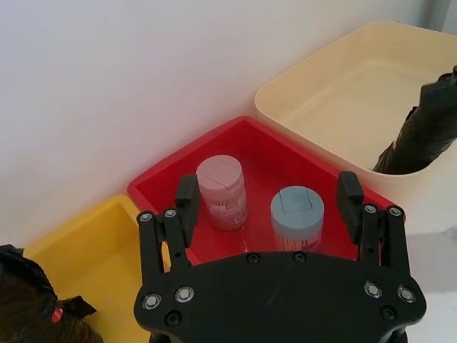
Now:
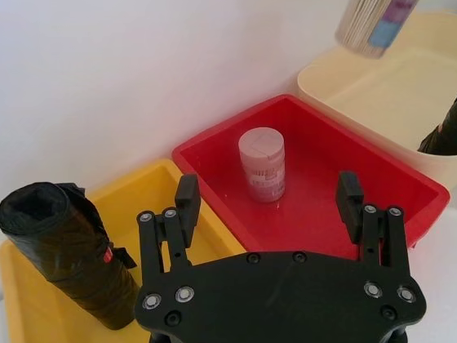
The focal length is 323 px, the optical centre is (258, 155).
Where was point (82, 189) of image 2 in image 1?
[20, 251]
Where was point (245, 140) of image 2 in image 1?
[202, 170]
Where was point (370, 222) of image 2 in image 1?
on the gripper
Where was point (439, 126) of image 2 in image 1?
[393, 144]
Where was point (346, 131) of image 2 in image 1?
[304, 153]
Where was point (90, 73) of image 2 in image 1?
[28, 115]
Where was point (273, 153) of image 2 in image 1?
[232, 182]
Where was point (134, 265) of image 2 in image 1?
[92, 311]
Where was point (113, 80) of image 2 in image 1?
[56, 120]
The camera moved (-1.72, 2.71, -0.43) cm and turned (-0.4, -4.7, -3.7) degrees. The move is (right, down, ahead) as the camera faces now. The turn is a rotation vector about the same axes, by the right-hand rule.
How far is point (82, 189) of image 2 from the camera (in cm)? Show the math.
Match in image 1: (20, 251)
Lens distortion: small
With the camera's turn undone = (20, 251) rotated by (0.4, 4.7, 3.7) degrees = (54, 230)
Parallax in y = 230 − 189 = 41 px
Pixels from centre = 230 − 155 = 75 px
Depth = (focal length × move down − pixels from centre × move ahead) / parallax = (323 × 2.71 − 75 × (-0.43)) / 41 = (875.33 − (-32.25)) / 41 = 907.58 / 41 = 22.1 cm
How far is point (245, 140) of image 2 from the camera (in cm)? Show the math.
Match in image 1: (202, 170)
Lens distortion: small
With the camera's turn undone = (202, 170) rotated by (0.4, 4.7, 3.7) degrees = (228, 165)
Parallax in y = 165 − 140 = 25 px
Pixels from centre = 165 − 155 = 10 px
Depth = (focal length × move down − pixels from centre × move ahead) / parallax = (323 × 2.71 − 10 × (-0.43)) / 25 = (875.33 − (-4.3)) / 25 = 879.63 / 25 = 35.2 cm
